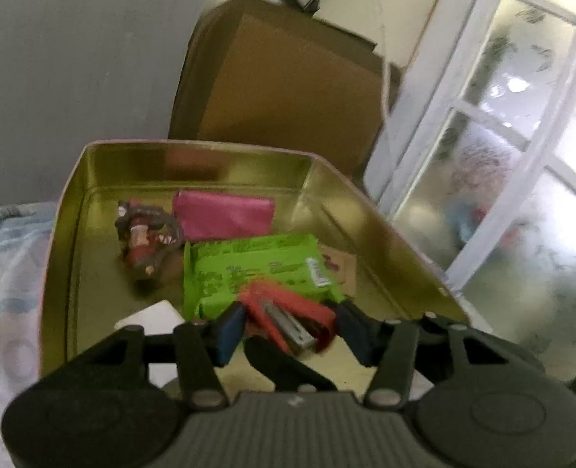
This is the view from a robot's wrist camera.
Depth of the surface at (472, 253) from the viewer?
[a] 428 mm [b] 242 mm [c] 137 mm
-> a
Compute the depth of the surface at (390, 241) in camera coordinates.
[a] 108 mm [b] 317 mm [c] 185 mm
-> b
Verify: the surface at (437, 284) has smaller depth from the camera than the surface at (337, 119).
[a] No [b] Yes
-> b
